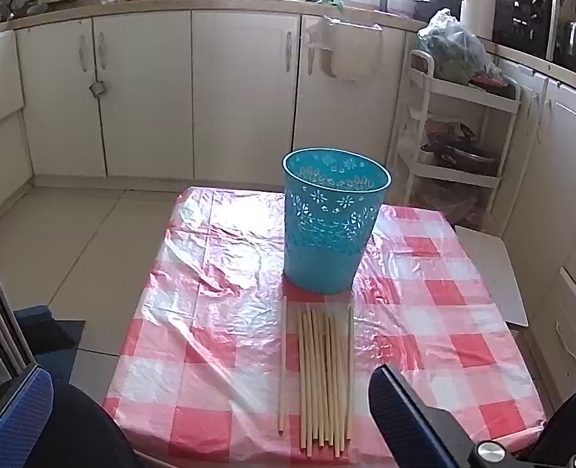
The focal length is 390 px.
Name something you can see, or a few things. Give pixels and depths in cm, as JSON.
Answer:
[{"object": "upright blue perforated plastic basket", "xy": [332, 221], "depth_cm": 48.1}, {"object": "red-and-white checked cloth", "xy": [211, 353], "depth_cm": 43.8}]

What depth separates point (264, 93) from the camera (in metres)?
1.382

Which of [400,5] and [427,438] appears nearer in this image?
[427,438]

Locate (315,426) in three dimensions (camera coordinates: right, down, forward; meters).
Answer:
(0.035, 0.195, 0.369)

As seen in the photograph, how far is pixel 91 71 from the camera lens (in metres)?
1.283

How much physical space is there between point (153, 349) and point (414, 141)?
1.190m

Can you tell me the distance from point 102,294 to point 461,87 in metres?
1.321

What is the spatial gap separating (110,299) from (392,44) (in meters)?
1.311

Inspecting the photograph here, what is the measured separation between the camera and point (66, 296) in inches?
40.94

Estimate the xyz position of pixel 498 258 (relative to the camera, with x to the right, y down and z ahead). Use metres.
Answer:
(0.619, 0.061, 1.027)

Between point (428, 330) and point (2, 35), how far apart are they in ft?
5.376

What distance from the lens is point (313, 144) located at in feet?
4.922

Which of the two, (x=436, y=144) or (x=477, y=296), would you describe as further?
(x=436, y=144)

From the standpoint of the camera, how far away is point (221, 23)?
1.232 meters

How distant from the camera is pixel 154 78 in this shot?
132.6 centimetres

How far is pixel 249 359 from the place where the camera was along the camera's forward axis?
440 mm

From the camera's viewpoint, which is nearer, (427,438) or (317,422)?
(427,438)

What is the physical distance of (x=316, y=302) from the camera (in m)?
0.542
